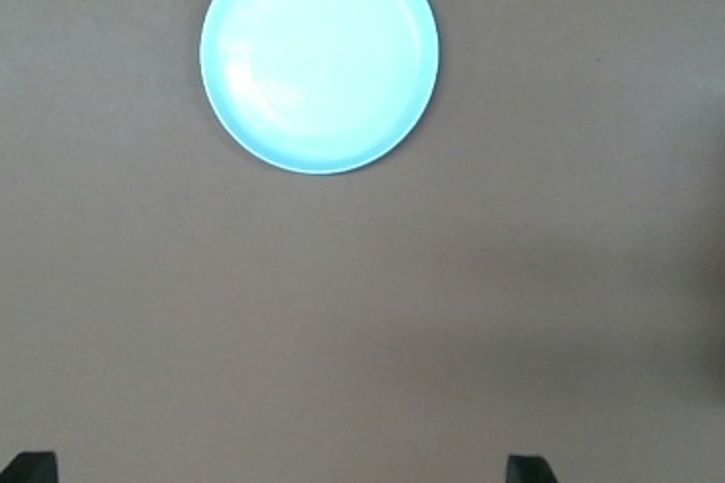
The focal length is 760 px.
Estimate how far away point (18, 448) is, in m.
0.640
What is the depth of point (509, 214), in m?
0.612
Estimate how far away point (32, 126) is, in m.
0.617
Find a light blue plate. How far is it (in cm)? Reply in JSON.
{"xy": [319, 38], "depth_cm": 59.5}
